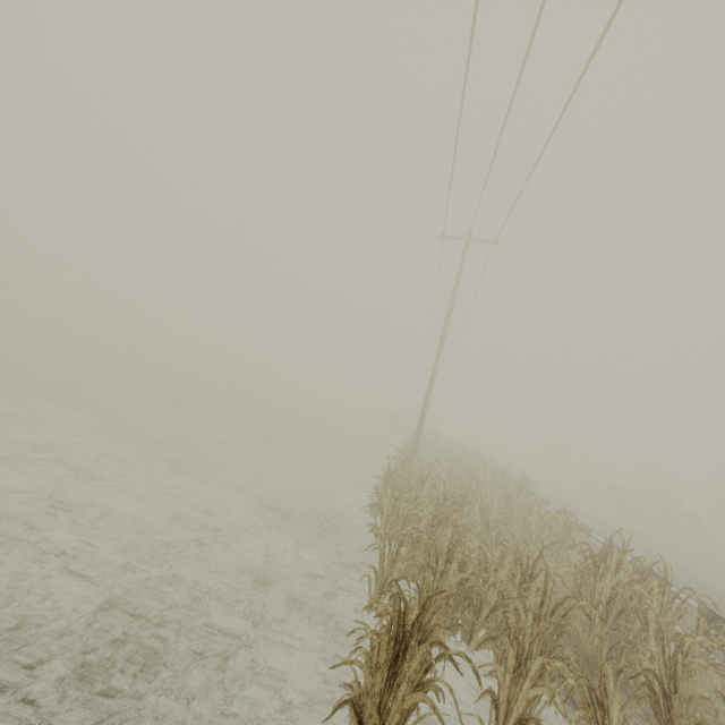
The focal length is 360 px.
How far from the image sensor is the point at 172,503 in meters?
7.19

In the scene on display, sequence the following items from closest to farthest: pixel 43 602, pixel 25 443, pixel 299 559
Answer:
pixel 43 602 → pixel 299 559 → pixel 25 443

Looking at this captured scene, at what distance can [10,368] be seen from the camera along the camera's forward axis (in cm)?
1315

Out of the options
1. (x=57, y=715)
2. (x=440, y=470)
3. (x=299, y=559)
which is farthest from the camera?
(x=440, y=470)

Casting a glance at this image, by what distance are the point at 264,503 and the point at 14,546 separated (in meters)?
4.69

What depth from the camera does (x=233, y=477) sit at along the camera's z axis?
9.75m

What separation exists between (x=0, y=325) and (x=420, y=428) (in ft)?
83.4

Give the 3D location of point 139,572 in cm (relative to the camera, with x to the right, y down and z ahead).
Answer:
(-303, 286, 494)

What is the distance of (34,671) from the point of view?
10.6ft

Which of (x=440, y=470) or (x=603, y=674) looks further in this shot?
(x=440, y=470)

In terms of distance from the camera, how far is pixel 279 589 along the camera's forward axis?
558cm

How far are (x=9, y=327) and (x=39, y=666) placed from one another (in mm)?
26898

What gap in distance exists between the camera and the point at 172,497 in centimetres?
743

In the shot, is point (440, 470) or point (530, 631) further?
point (440, 470)

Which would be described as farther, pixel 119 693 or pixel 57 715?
pixel 119 693

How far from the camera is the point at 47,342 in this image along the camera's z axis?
71.1 feet

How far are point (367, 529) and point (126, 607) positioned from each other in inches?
235

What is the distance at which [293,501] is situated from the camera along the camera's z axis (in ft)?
31.2

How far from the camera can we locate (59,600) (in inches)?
160

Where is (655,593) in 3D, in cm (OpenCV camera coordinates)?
(447, 352, 553)

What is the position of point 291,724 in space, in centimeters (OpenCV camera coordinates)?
(-69, 353, 354)

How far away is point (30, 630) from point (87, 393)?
1194 centimetres
